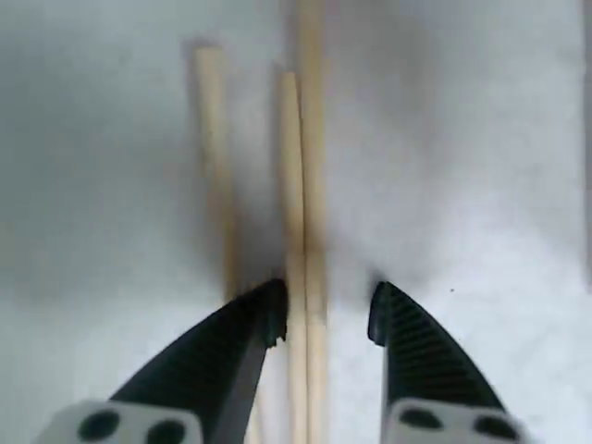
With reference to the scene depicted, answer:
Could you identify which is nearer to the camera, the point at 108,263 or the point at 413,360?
the point at 413,360

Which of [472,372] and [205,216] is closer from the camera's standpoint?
[472,372]

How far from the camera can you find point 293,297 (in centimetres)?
13.6

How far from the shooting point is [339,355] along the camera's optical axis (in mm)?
144

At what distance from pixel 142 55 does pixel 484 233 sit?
114 millimetres

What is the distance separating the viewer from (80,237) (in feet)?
0.419

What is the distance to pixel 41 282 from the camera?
13.1 centimetres

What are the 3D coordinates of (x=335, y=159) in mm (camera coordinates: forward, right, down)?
(123, 8, -19)

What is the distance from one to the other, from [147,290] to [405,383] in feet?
0.284

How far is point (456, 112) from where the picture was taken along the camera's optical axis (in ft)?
0.396

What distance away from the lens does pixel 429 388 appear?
0.282 ft

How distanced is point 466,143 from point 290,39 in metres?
0.059

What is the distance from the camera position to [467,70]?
0.117m

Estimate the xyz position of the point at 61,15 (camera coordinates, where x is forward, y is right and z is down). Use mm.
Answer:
(109, -65, -54)

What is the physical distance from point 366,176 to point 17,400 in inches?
5.56

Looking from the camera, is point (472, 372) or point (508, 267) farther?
point (508, 267)

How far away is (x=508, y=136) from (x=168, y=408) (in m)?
0.114

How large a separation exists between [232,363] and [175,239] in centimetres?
5.2

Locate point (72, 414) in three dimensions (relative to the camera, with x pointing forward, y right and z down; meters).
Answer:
(0.074, -0.042, 0.034)

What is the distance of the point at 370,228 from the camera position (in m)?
0.130

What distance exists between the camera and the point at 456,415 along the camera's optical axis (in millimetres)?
78
